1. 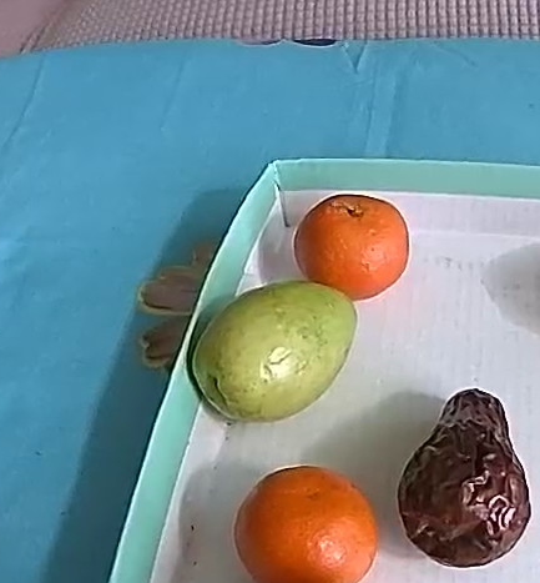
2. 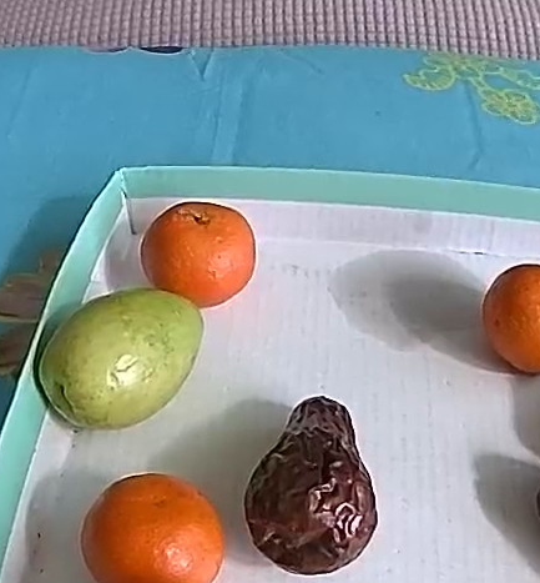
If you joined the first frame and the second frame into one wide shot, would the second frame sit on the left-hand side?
No
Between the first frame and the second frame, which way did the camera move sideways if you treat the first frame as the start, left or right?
Right
